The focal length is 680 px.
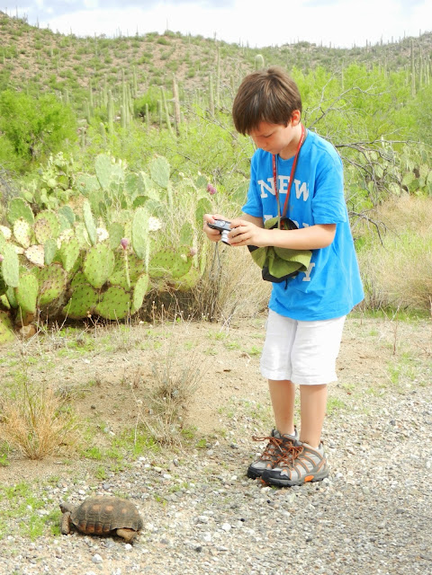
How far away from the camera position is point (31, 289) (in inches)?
193

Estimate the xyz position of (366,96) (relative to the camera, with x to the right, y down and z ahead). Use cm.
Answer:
(335, -425, 1512)

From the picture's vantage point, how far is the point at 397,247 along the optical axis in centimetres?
734

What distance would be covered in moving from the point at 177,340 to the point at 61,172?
6.54 metres

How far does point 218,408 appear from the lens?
370 cm

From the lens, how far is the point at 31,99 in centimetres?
1602

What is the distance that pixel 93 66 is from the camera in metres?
40.1

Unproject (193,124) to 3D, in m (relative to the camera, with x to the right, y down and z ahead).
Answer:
(-0.36, -2.59, 10.78)

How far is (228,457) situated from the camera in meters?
3.27

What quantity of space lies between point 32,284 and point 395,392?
262cm

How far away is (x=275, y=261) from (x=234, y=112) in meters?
0.62

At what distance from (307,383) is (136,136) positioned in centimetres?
971

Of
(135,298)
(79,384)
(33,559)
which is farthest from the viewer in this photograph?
(135,298)

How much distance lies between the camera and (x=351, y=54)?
1850 inches

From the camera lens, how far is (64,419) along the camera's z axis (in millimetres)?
3354

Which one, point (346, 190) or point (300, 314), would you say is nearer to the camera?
point (300, 314)

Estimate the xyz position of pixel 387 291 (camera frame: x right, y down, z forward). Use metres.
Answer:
(1.63, 0.04, 6.46)

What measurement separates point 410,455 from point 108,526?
163 cm

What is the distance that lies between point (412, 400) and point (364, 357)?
0.65 m

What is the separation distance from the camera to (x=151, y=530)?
2598mm

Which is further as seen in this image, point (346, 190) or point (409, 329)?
point (346, 190)

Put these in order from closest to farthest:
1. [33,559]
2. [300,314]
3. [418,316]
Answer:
[33,559] → [300,314] → [418,316]

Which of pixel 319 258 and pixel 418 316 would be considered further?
pixel 418 316
